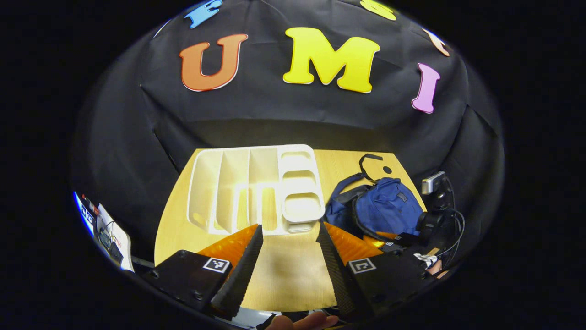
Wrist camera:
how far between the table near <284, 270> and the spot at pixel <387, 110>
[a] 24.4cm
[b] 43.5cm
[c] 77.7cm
[c] 77.7cm
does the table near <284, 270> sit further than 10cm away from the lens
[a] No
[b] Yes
[b] Yes
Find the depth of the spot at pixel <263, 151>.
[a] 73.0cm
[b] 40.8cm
[b] 40.8cm
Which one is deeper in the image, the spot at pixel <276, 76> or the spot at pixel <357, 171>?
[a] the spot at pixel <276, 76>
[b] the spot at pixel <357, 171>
[b] the spot at pixel <357, 171>
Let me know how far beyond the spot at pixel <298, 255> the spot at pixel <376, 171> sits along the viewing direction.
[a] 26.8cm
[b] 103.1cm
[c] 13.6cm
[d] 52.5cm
[a] 26.8cm
